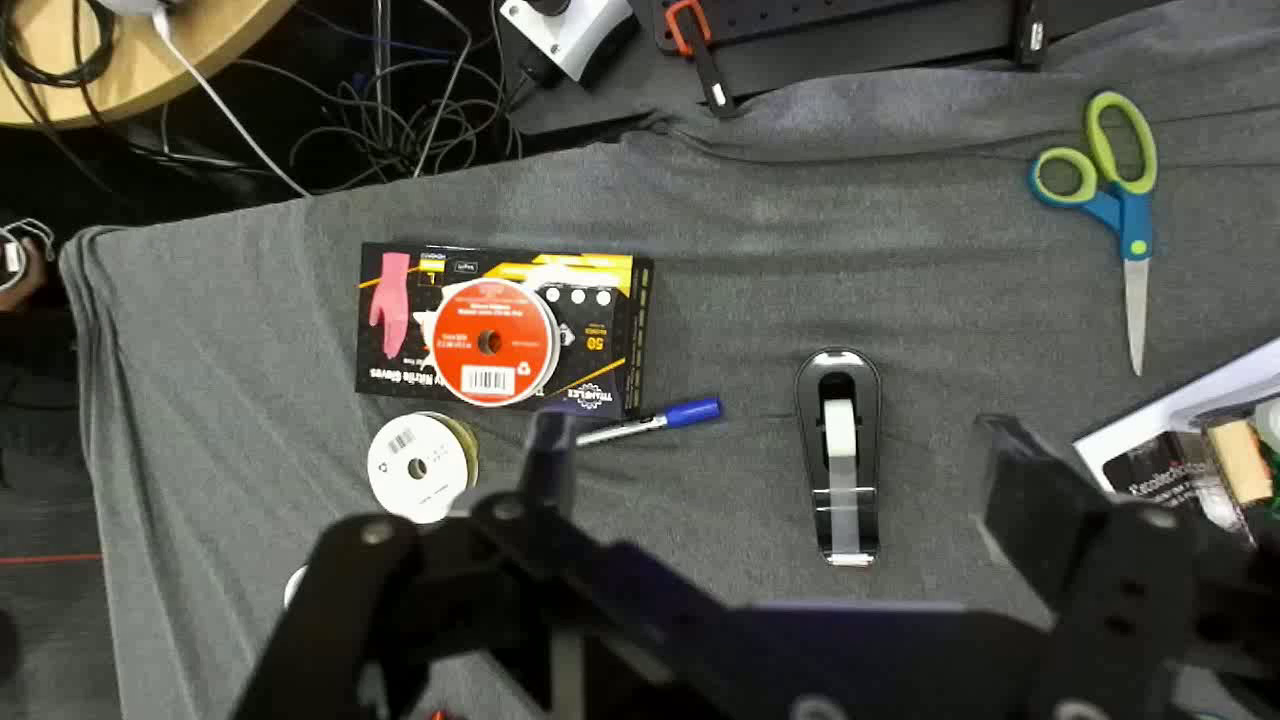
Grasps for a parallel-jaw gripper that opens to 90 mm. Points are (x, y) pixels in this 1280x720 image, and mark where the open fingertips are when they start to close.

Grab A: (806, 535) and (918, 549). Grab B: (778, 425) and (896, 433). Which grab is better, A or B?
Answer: B

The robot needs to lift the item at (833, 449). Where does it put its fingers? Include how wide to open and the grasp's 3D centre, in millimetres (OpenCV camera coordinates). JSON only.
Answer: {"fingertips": [[790, 448], [888, 447]], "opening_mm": 74, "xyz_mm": [156, 66, 575]}

